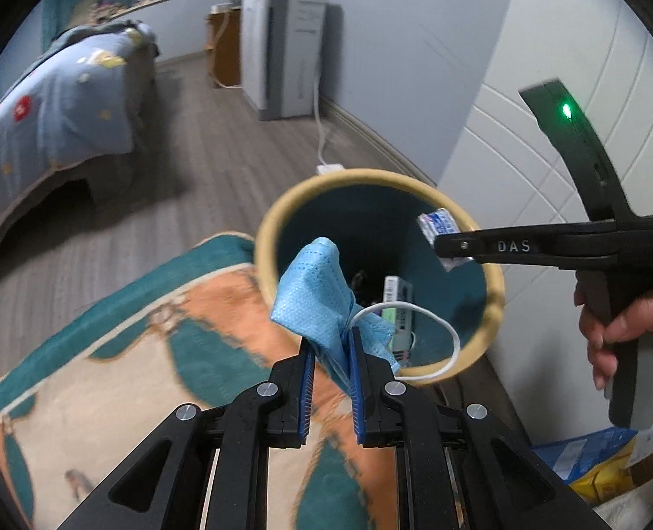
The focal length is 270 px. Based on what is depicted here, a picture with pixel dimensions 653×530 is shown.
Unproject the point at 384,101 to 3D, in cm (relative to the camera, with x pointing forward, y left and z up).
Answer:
(69.7, -17.6, 50.6)

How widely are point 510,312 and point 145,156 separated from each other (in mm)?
1162

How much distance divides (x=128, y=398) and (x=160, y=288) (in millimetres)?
108

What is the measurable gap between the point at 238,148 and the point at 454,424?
922 mm

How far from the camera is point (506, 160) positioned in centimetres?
31.4

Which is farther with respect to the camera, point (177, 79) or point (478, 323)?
point (177, 79)

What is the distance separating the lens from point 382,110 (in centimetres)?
72.3

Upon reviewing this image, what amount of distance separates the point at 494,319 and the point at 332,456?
0.187 meters

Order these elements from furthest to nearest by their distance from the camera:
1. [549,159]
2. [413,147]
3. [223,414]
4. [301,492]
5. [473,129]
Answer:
1. [413,147]
2. [473,129]
3. [549,159]
4. [301,492]
5. [223,414]

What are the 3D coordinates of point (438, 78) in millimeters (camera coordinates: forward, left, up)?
(494, -270, 461)

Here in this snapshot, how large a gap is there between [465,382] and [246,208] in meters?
0.630

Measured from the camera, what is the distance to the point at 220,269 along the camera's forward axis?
0.779 feet

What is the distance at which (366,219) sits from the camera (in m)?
0.361

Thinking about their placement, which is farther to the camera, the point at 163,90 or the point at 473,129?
the point at 163,90

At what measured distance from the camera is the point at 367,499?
0.139 metres

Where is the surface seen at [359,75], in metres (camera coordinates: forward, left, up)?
(0.739, -0.108, 0.647)

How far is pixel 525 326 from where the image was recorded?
0.354 metres

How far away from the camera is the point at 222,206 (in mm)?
629

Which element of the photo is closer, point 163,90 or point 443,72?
point 443,72

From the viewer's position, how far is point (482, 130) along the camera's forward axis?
1.090ft

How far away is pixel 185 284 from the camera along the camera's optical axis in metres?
0.220

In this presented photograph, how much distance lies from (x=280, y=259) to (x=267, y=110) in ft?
3.005

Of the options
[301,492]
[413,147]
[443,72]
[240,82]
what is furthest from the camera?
[240,82]
